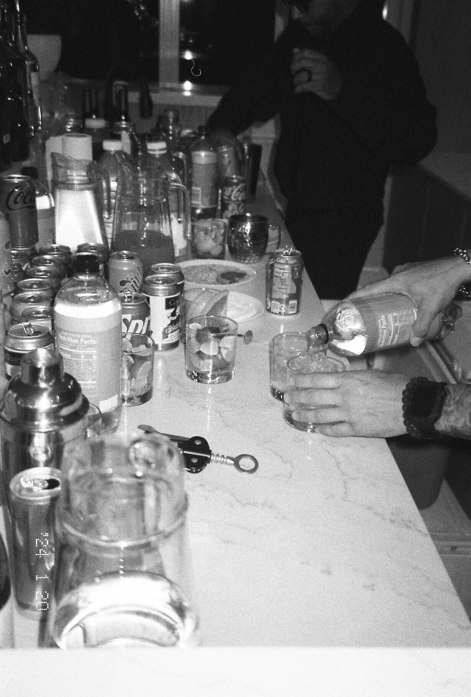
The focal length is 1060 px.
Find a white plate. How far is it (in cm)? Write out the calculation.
Position in the image: (223, 304)
Edges: (185, 298), (264, 309)
Size in pixels = √((264 − 185)² + (309 − 298)²) = 80 px
Physical size ≈ 13.1 cm
Depth = focal length × physical size / size in pixels = 1060 × 13.1 / 80 = 173.6 cm
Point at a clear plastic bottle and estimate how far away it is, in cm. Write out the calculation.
Position in the image: (91, 336)
Edges: (77, 255), (107, 431)
Size in pixels = √((107 − 77)² + (431 − 255)²) = 179 px
Physical size ≈ 21.8 cm
Depth = focal length × physical size / size in pixels = 1060 × 21.8 / 179 = 129.1 cm
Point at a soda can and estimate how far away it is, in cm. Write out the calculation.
Position in the image: (33, 534)
Edges: (32, 609), (35, 467)
Size in pixels = √((35 − 32)² + (609 − 467)²) = 142 px
Physical size ≈ 14.4 cm
Depth = focal length × physical size / size in pixels = 1060 × 14.4 / 142 = 107.5 cm
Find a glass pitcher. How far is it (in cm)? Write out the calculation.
Position in the image: (121, 546)
Edges: (119, 645), (127, 433)
Size in pixels = √((127 − 119)² + (645 − 433)²) = 212 px
Physical size ≈ 18.9 cm
Depth = focal length × physical size / size in pixels = 1060 × 18.9 / 212 = 94.5 cm
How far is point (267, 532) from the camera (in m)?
1.23
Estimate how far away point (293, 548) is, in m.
1.21
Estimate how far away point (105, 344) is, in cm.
129.7
